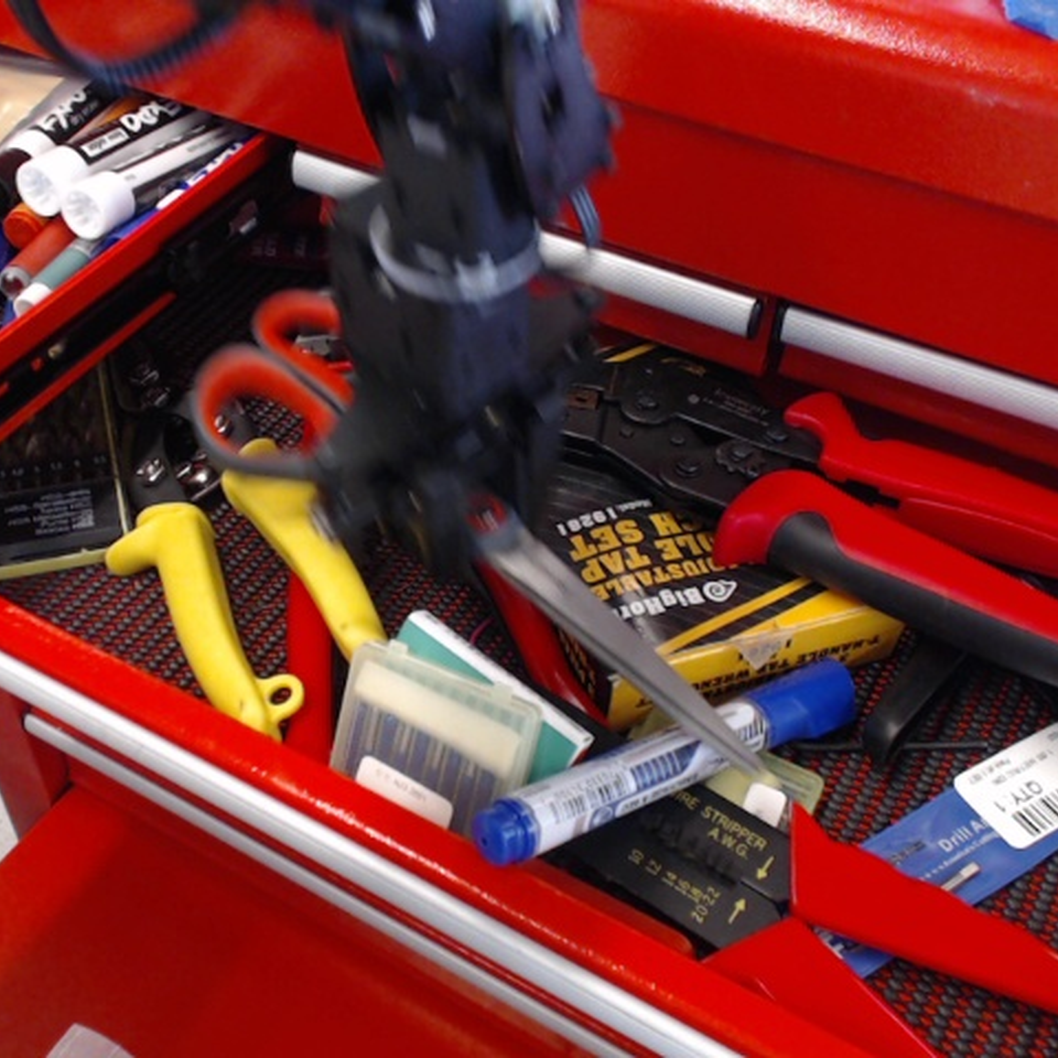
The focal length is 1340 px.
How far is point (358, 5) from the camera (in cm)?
22.3
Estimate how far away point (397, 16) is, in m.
0.223
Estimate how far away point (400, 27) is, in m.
0.243
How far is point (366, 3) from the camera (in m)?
0.220
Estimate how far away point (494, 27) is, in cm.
24.9
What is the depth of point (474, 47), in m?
0.248
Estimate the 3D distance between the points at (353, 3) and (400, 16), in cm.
0.8
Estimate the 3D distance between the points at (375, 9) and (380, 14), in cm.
0.4
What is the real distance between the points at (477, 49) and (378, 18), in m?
0.020
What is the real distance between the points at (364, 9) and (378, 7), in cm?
0.8
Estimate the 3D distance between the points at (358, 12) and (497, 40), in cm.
2.8
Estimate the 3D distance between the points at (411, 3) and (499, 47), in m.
0.032
